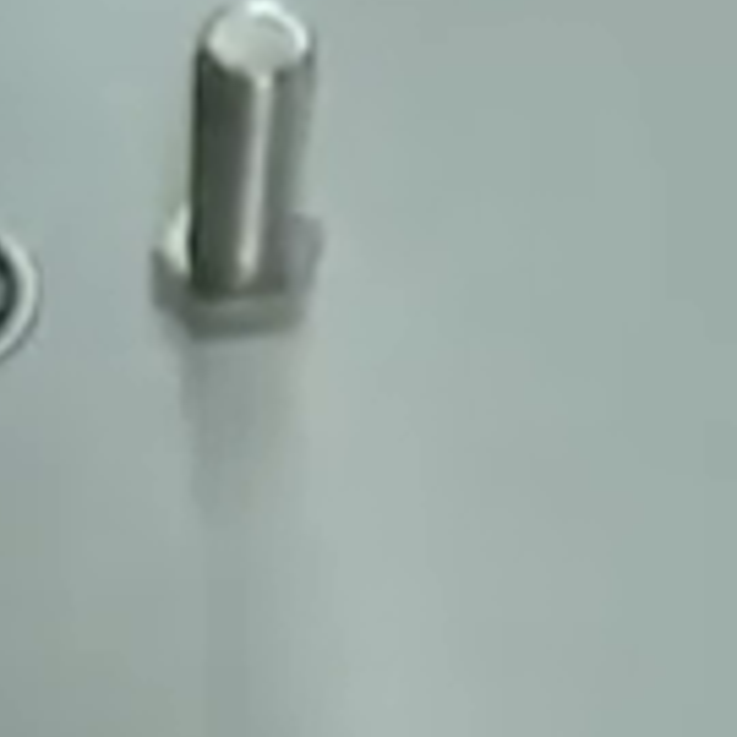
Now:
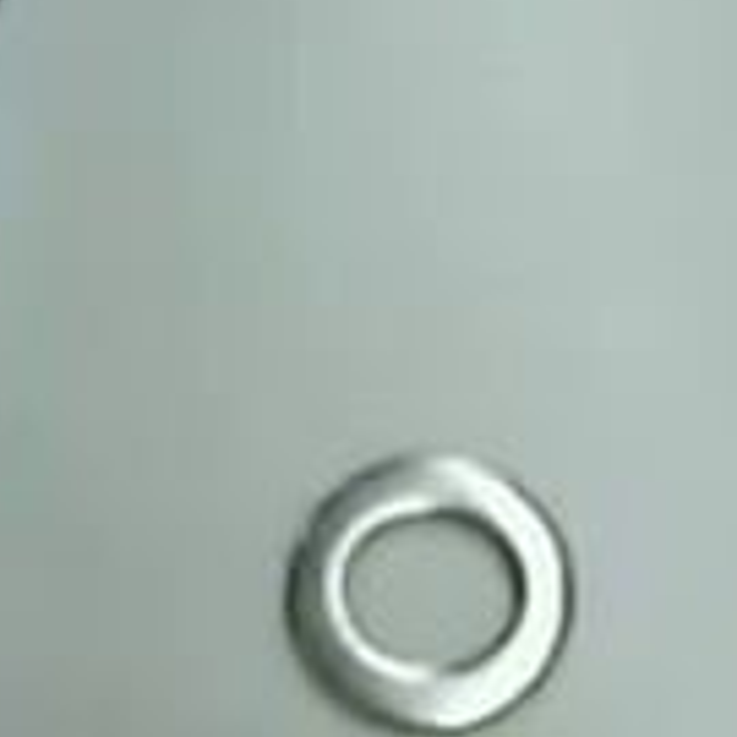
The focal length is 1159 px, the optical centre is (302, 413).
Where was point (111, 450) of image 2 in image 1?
out of view
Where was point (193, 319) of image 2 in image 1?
out of view
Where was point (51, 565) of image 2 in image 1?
out of view
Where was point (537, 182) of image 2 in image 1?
out of view
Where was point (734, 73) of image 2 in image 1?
out of view
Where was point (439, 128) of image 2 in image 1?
out of view
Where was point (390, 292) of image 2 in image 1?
out of view
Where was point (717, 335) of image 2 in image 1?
out of view
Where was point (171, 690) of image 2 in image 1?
out of view
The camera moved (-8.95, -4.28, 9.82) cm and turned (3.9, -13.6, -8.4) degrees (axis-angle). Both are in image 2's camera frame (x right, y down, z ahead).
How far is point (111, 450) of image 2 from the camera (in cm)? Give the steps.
Same point in image 1: out of view, so can't triangulate
Estimated depth: about 15.8 cm
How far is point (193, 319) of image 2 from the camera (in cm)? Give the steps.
Same point in image 1: out of view, so can't triangulate
Estimated depth: about 16.9 cm
